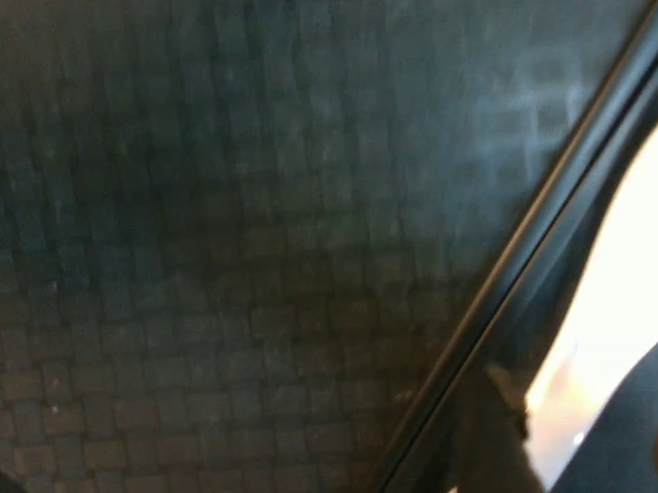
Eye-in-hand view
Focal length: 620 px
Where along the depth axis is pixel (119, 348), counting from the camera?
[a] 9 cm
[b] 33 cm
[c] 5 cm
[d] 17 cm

d

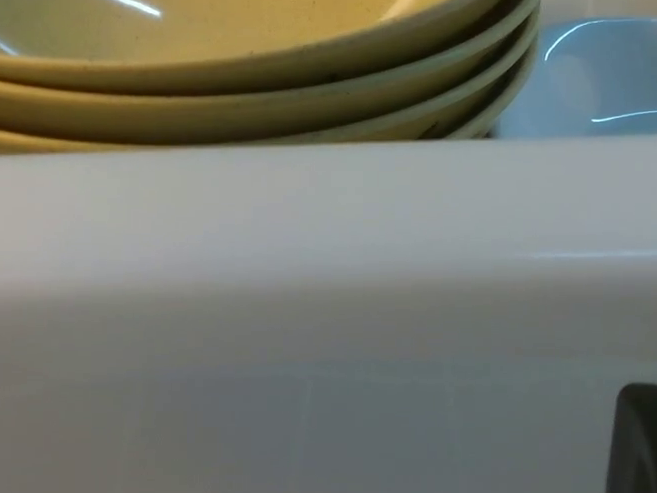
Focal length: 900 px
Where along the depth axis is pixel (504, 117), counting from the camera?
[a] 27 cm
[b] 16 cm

a

